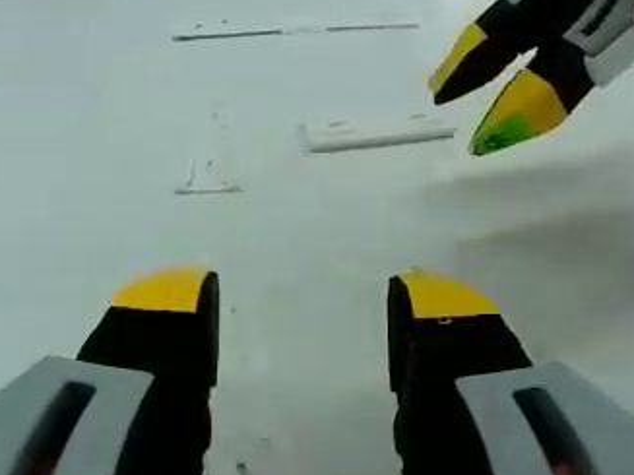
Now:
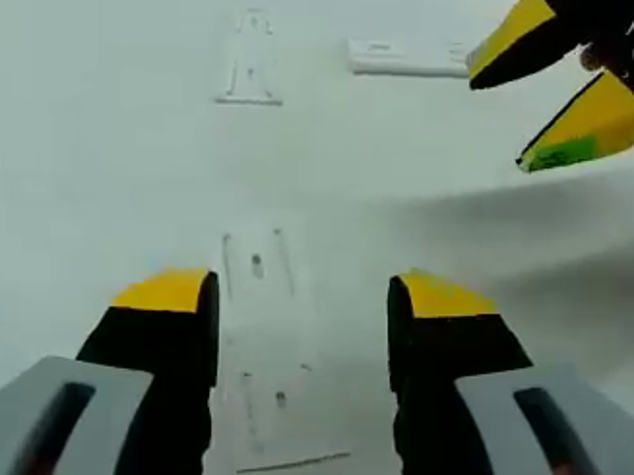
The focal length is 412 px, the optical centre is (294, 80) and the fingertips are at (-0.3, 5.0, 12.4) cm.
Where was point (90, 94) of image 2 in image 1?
[60, 191]
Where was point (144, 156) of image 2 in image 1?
[108, 246]
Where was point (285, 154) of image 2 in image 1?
[242, 236]
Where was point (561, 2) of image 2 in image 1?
[492, 26]
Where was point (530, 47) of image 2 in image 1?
[474, 67]
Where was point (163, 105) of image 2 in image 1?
[127, 200]
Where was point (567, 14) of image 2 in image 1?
[497, 34]
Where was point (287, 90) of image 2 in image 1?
[245, 176]
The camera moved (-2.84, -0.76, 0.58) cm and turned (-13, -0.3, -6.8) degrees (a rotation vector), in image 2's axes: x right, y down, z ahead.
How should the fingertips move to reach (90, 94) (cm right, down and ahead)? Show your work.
In image 1: (60, 191)
Lens distortion: too large to triangulate
Estimated depth ≈ 23.0 cm
Right of the camera ≈ -12.5 cm
Down from the camera ≈ 0.9 cm
Offset = (right, down, depth) - fingertips = (-12.5, 0.9, 23.0) - (-0.3, 5.0, 12.4) = (-12.2, -4.1, 10.6) cm
Would closing now pinch that exact spot? no
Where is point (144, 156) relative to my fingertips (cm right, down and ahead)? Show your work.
In image 1: (108, 246)
Lens distortion: too large to triangulate
Estimated depth ≈ 19.9 cm
Right of the camera ≈ -7.7 cm
Down from the camera ≈ 3.9 cm
Offset = (right, down, depth) - fingertips = (-7.7, 3.9, 19.9) - (-0.3, 5.0, 12.4) = (-7.4, -1.1, 7.5) cm
Would closing now pinch that exact spot? no
